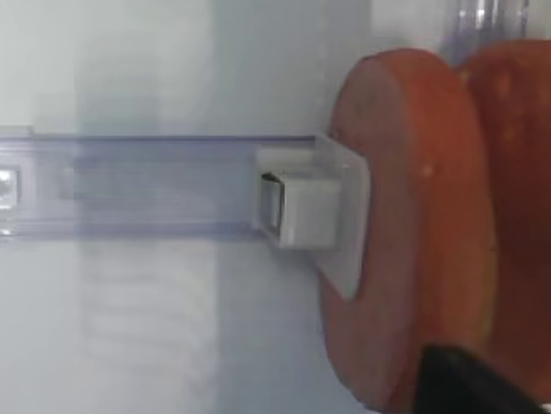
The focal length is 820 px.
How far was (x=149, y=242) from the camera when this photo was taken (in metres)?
0.267

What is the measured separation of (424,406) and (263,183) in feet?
0.455

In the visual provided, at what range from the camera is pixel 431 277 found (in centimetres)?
18.0

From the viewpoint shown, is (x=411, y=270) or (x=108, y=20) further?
(x=108, y=20)

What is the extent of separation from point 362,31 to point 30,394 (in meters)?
0.162

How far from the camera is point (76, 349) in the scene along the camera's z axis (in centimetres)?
27.2

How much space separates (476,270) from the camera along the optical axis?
18.0 cm

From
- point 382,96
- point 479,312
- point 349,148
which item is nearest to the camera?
point 479,312

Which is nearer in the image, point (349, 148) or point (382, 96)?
point (382, 96)

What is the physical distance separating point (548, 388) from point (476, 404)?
0.415ft

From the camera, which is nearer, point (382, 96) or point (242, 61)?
point (382, 96)

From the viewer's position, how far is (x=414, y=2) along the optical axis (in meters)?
0.264

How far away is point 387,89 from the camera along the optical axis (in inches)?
7.94

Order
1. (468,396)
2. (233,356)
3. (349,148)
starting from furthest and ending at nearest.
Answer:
(233,356), (349,148), (468,396)

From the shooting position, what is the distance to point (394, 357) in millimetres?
195

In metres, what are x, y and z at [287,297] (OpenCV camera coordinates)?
(0.004, 0.031, 0.281)

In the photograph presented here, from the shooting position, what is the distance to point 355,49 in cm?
26.4

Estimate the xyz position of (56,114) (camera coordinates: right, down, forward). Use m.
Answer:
(-0.069, -0.029, 0.251)

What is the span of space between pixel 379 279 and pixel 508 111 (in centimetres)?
5.6

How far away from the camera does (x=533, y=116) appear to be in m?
0.210

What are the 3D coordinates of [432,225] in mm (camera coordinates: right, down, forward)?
(33, 4, 179)

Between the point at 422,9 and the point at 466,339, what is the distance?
0.399 ft

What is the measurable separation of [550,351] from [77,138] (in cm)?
14.7
